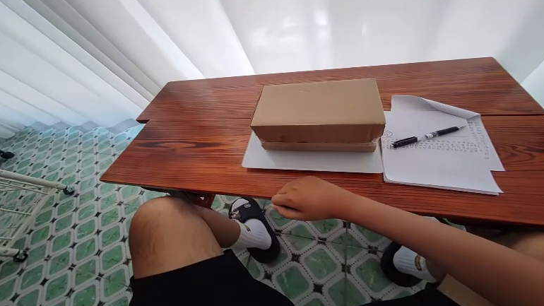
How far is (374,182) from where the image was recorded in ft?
1.332

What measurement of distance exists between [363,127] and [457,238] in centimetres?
19.8

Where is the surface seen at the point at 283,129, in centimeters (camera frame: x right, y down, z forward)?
(1.9, -5.2, 37.5)

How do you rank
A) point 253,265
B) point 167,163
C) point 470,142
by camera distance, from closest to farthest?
point 470,142 → point 167,163 → point 253,265

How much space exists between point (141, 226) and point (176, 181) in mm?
116

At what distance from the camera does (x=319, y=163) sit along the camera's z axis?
1.425 ft

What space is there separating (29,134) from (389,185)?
8.333ft

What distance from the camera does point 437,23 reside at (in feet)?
1.590

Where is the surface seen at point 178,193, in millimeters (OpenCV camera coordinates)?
(-236, 130, 591)

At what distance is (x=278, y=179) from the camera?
0.448 meters

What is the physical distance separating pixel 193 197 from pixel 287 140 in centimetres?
38.5

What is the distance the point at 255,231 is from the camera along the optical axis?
0.812 metres

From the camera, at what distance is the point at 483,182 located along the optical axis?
1.201 feet

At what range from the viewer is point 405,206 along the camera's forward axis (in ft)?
1.199

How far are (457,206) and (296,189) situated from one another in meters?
0.232

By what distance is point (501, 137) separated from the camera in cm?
40.9

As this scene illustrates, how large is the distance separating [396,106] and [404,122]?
58 millimetres

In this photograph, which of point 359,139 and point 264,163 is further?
point 264,163

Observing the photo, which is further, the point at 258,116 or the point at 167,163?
the point at 167,163

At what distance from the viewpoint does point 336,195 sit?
1.163 feet

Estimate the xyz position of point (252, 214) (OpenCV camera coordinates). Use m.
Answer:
(-0.071, 0.281, 0.855)

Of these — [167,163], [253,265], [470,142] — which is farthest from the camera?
[253,265]
